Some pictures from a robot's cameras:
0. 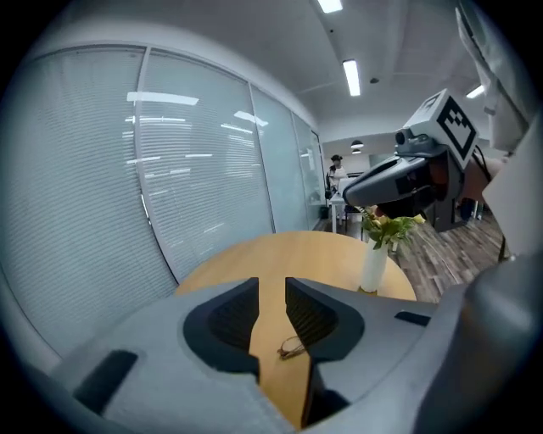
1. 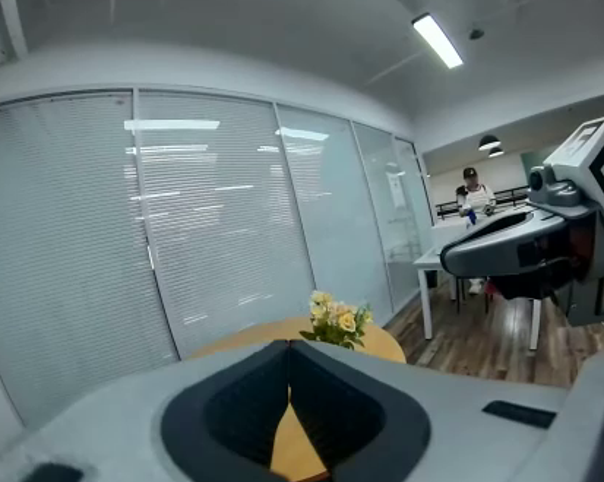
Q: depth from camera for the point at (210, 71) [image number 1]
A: approx. 1.30 m
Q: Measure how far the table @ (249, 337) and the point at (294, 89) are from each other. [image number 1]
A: approx. 2.07 m
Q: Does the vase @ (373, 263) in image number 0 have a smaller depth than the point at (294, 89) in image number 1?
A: yes
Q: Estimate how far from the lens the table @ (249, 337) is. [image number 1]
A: approx. 1.10 m
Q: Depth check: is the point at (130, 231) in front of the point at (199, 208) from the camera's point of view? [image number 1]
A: yes
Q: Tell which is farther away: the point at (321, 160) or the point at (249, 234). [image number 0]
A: the point at (321, 160)
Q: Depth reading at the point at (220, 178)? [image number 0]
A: approx. 0.90 m
